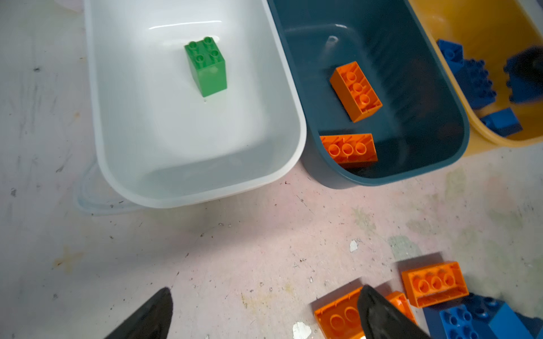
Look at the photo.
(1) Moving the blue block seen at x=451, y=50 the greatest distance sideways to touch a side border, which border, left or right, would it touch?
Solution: left
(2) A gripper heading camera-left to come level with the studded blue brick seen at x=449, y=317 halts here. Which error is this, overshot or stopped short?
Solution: overshot
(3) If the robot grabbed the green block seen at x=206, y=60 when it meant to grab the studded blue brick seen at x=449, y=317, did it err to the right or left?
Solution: left
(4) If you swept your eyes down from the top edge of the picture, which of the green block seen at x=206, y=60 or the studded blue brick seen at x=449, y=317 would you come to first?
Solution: the green block
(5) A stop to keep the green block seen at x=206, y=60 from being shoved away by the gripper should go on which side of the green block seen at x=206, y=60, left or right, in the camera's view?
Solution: left
